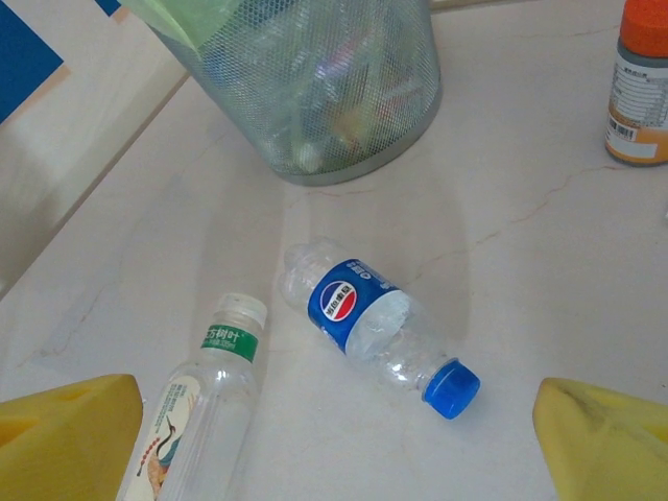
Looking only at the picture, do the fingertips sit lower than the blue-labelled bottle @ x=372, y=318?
Yes

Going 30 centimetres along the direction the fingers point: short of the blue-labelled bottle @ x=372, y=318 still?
No

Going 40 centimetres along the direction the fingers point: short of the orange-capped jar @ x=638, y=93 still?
No

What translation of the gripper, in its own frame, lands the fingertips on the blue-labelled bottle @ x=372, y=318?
Right: 2.2 centimetres, then down: 7.7 centimetres, then forward: 13.6 centimetres

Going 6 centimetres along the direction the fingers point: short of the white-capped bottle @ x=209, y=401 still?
Yes

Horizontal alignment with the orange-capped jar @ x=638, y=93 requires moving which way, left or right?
right

